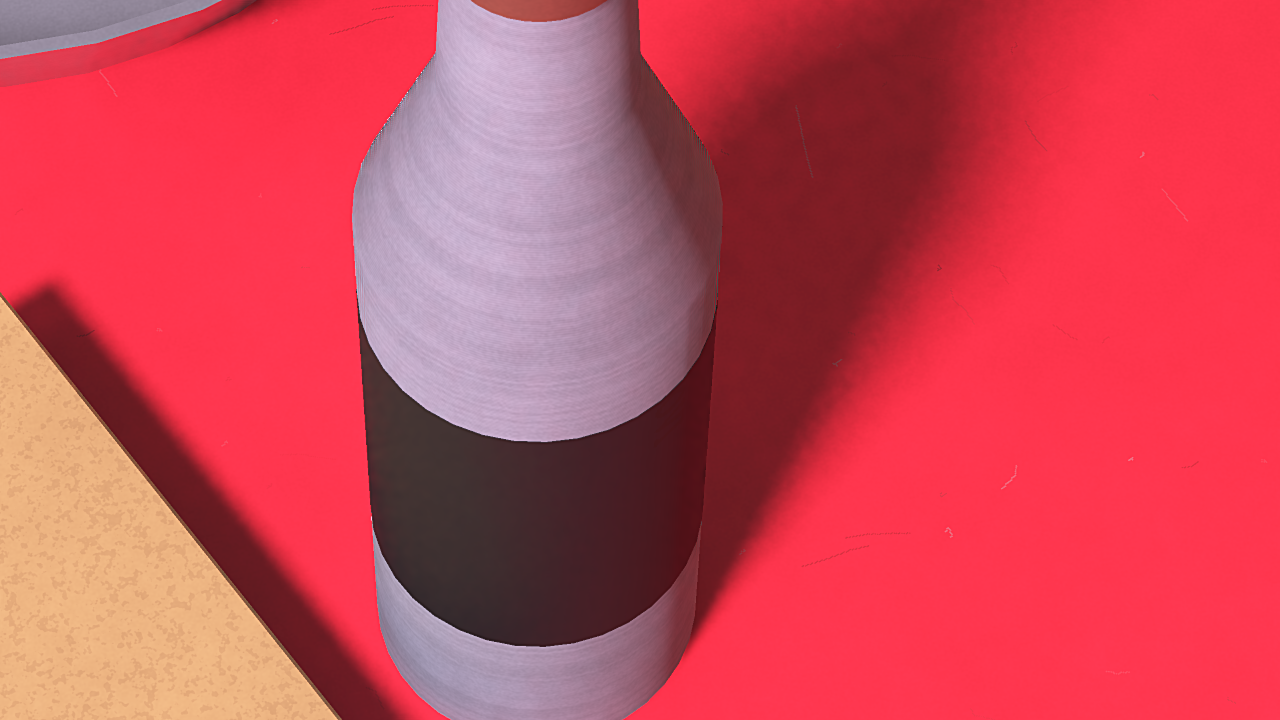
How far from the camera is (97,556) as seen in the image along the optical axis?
0.821 m

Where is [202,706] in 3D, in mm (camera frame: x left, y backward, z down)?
(79, -806, 62)

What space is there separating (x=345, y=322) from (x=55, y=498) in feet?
0.248

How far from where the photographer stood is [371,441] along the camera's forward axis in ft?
2.526

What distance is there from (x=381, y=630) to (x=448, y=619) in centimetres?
4.7

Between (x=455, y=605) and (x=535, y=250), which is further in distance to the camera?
(x=455, y=605)

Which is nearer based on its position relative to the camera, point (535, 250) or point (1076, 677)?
point (535, 250)

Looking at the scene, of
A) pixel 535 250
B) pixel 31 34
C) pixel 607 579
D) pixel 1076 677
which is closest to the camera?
pixel 535 250

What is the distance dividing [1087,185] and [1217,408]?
0.056 m

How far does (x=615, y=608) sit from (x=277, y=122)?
0.156 meters

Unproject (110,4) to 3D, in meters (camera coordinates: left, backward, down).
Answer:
(0.107, -0.903, -0.072)

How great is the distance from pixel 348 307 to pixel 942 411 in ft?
0.385

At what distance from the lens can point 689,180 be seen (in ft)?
2.323

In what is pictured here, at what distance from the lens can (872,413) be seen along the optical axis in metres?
0.864

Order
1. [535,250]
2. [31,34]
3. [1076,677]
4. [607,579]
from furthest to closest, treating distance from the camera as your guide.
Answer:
[31,34] > [1076,677] > [607,579] > [535,250]

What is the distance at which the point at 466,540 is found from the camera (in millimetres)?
763

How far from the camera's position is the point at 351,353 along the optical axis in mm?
868

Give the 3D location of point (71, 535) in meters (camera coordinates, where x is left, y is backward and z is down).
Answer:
(0.105, -0.823, 0.032)

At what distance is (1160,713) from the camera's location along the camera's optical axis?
0.833 m

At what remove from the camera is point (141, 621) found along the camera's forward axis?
814 mm

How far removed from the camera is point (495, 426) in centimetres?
72.5

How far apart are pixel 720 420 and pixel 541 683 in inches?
3.17
